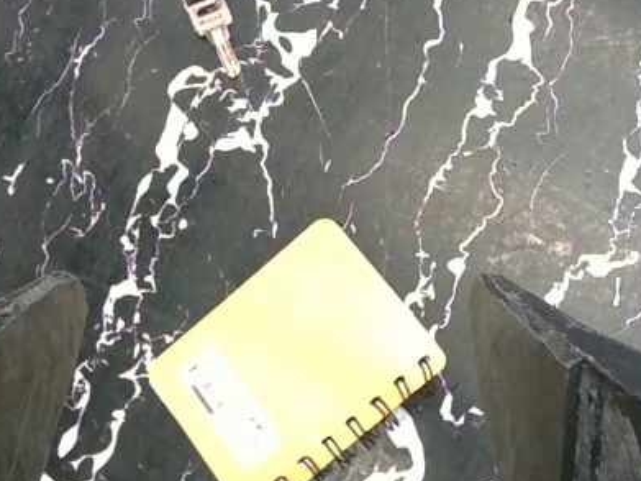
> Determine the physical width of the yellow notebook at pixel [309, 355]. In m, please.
0.105 meters or so.
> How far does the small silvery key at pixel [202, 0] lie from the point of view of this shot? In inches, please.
Looks like 13.2 inches.
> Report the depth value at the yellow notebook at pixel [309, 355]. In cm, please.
That's 29.3 centimeters.
